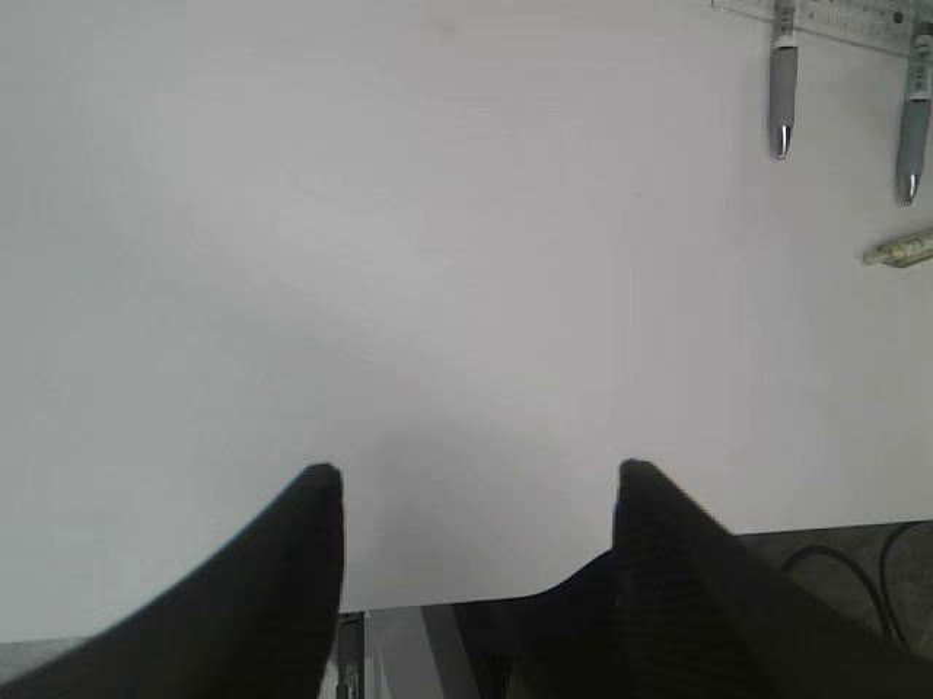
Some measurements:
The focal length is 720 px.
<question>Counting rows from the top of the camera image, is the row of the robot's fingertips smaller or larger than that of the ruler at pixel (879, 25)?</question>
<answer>Larger</answer>
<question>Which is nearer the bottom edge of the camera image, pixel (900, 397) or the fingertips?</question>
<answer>The fingertips</answer>
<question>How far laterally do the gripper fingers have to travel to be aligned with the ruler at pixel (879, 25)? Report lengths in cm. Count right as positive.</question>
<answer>+21.3</answer>
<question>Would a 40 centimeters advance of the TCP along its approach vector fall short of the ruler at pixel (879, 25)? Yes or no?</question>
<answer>No</answer>
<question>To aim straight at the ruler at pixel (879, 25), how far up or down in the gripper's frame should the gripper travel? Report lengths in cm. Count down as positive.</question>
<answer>-8.4</answer>
